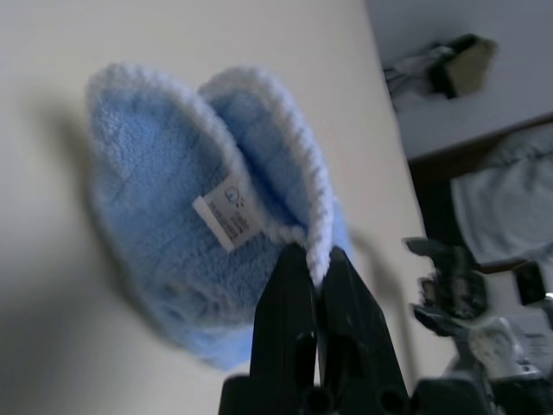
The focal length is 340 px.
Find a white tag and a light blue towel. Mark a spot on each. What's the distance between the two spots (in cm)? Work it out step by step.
White tag: pixel (223, 207), depth ≈ 12.8 cm
Light blue towel: pixel (169, 142), depth ≈ 12.8 cm
Gap in the image plane ≈ 3.2 cm
Depth gap = 12.8 - 12.8 = 0.0 cm
Straight-line distance = √(gap in the image plane² + depth gap²) = √(3.2² + 0.0²) = 3.2 cm
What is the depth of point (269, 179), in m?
0.12
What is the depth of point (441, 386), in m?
0.06
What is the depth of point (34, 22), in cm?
17.8
